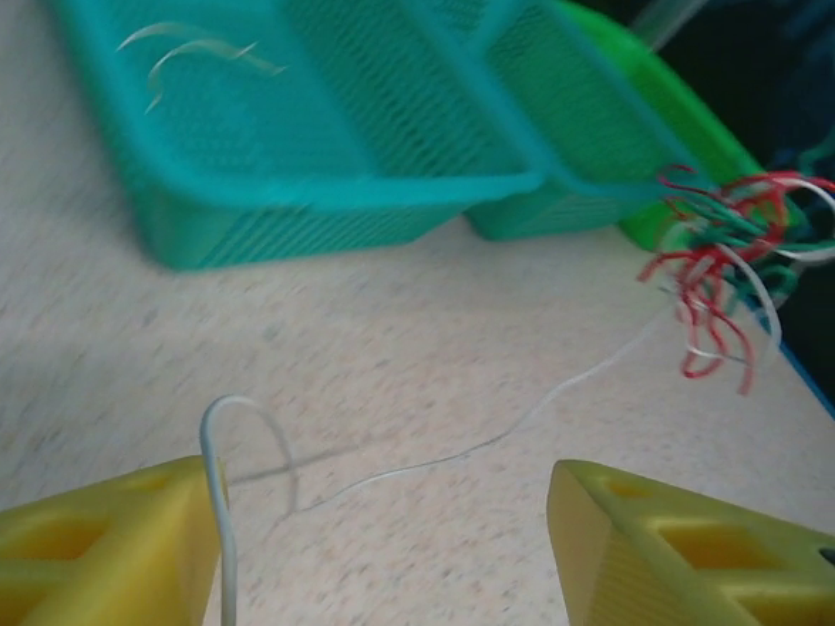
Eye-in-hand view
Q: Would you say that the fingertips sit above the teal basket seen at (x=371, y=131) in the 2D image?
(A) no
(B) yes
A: (A)
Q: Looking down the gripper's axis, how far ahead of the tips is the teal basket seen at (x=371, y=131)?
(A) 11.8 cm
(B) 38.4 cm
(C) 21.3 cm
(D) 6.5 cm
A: (B)
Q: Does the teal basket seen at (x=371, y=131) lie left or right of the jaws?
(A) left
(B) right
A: (A)
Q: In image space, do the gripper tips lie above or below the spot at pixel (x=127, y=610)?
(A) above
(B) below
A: (A)
